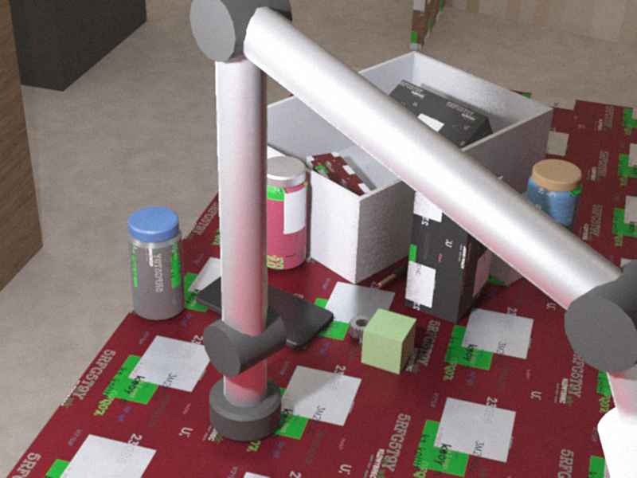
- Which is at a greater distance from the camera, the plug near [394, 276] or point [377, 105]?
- the plug near [394, 276]
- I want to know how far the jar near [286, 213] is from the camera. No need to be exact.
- 1.2 m
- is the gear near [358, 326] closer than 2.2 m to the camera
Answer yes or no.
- yes
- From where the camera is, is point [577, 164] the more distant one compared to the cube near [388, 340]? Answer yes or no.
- yes
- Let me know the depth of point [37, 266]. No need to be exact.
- 2.7 m
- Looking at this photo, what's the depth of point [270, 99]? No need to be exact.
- 3.5 m
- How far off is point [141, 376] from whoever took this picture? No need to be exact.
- 1.1 m
